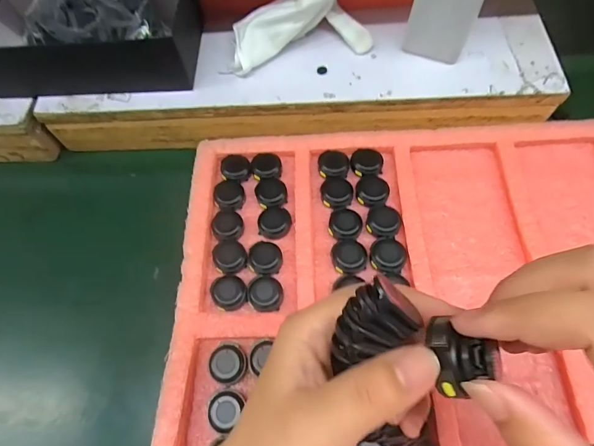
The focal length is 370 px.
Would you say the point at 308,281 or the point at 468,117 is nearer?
the point at 308,281

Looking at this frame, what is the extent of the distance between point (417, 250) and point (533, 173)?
13.9 cm

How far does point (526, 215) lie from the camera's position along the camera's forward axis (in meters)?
0.333

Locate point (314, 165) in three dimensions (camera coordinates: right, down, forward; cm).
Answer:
(1.6, -5.7, 36.9)

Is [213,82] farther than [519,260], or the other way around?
[213,82]

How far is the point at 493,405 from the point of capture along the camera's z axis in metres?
0.129

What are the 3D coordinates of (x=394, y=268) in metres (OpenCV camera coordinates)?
(0.081, 0.038, 0.317)

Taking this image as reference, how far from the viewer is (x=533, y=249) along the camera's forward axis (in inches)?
12.59

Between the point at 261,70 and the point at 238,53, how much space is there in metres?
0.028

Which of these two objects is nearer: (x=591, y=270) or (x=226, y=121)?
(x=591, y=270)

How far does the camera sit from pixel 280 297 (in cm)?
30.8

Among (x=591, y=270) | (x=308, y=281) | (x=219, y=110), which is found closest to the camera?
(x=591, y=270)

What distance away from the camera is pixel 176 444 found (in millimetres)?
259

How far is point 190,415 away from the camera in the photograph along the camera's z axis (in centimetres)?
27.5

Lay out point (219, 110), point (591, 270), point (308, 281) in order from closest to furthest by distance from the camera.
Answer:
point (591, 270)
point (308, 281)
point (219, 110)

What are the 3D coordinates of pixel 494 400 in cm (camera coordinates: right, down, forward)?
(6.6, 6.0, 12.9)

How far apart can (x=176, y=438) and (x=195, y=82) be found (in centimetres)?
30.6

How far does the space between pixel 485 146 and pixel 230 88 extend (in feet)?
0.831

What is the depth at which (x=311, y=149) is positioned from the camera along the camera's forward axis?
1.212 ft

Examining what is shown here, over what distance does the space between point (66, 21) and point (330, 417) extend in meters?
0.326

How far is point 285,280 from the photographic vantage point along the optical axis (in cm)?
32.4

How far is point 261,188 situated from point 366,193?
0.099 meters

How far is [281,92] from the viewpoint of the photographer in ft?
1.139
